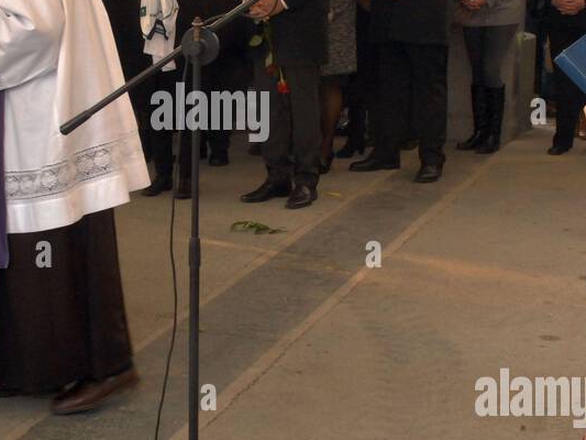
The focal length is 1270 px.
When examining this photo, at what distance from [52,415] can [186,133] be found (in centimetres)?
464

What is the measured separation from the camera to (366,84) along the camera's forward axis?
9.42 metres

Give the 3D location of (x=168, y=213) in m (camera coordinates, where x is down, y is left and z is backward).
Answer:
(-0.04, 0.77, -7.79)

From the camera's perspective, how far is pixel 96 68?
475 cm

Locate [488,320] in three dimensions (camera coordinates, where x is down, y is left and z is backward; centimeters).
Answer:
(46, -90, -595)

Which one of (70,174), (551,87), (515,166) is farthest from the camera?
(551,87)

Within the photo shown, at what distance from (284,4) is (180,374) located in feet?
9.07

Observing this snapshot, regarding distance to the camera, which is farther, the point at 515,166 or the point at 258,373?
the point at 515,166

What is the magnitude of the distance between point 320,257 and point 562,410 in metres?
2.17

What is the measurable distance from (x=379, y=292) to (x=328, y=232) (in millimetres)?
1140

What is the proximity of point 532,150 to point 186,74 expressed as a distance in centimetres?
413

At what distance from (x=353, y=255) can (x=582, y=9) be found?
11.6ft

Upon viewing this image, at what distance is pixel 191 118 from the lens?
3.57 meters

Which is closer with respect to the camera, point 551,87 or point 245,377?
point 245,377

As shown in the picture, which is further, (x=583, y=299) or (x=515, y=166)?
(x=515, y=166)

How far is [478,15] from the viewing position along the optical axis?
9.72 metres

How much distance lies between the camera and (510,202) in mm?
8268

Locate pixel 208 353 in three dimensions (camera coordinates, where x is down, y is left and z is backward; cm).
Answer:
(57, 37, -548)

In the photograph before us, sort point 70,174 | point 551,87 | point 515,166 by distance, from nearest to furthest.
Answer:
point 70,174 → point 515,166 → point 551,87

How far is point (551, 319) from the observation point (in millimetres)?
5952

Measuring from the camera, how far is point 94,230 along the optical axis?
188 inches

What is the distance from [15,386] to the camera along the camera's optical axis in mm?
4822

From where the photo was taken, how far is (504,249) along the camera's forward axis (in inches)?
281
